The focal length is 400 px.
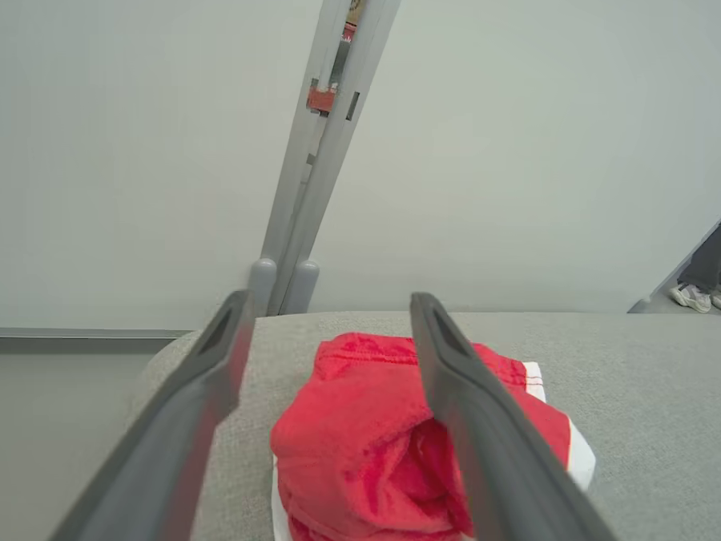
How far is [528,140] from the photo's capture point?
24.90 inches

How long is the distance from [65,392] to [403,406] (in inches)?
23.90

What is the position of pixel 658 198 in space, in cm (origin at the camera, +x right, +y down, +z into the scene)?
(60.0, -14.5, 84.1)

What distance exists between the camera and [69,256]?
48.0 cm

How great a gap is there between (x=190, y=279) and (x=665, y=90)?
2.663 feet

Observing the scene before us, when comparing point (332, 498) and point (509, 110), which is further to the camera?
point (509, 110)

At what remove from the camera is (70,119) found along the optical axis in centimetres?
39.2

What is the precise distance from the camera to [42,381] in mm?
540

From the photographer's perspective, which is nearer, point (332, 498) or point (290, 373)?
point (332, 498)

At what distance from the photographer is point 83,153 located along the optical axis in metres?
0.417

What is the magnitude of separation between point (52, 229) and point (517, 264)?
0.782 m

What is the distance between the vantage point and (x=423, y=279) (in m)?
0.746

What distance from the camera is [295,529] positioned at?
18.4 cm

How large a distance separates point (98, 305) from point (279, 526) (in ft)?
1.606

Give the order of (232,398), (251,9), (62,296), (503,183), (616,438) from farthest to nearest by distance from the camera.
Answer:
1. (503,183)
2. (62,296)
3. (251,9)
4. (616,438)
5. (232,398)

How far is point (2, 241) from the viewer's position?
0.436 metres

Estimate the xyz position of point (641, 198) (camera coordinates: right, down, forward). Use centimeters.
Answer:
(54.9, -14.2, 81.9)

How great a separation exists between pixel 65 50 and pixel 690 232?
48.55 inches

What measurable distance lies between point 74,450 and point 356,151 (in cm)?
56.3

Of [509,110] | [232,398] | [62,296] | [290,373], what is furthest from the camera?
[509,110]

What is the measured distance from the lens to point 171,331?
61.4cm

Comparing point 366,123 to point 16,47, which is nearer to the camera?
point 16,47

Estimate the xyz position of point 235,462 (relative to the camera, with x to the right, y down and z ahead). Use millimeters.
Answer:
(-74, 114, 225)
